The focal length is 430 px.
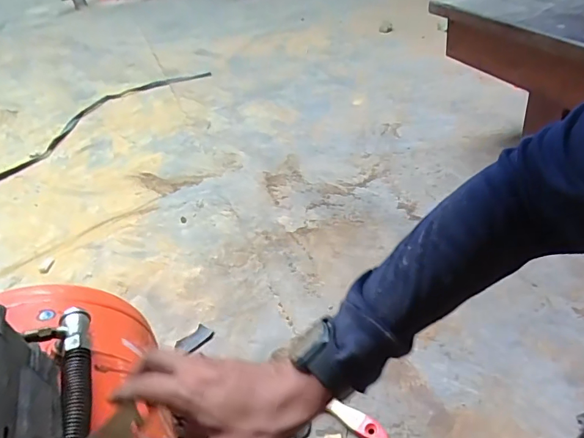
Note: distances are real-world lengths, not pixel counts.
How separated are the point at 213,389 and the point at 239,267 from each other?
0.523 meters

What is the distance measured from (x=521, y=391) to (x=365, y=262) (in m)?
0.336

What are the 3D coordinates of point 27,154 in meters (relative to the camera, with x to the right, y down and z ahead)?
(-0.796, -0.198, 1.415)

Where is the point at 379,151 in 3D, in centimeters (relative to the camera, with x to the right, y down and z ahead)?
(23.5, -17.9, 112.6)

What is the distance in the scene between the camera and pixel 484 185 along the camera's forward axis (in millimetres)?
311

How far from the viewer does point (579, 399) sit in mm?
531

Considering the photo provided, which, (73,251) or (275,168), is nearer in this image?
(73,251)

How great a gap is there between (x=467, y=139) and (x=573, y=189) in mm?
933

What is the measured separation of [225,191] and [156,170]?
0.820 feet

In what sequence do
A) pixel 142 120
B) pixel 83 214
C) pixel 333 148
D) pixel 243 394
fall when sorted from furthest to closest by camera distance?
1. pixel 142 120
2. pixel 333 148
3. pixel 83 214
4. pixel 243 394

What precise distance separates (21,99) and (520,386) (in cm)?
196.6

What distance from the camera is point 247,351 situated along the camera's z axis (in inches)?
27.44

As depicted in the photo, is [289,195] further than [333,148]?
No

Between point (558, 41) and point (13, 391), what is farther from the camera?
point (558, 41)

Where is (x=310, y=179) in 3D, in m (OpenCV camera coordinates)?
(0.047, -0.097, 1.056)

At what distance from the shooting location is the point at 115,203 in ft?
3.606

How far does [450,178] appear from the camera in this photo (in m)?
0.963

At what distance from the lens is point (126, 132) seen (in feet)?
4.711

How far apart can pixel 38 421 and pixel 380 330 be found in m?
0.227

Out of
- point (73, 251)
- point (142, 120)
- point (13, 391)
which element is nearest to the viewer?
point (13, 391)

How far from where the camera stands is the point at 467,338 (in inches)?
24.94

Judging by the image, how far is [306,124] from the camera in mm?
1309

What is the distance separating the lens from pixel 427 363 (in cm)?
61.4
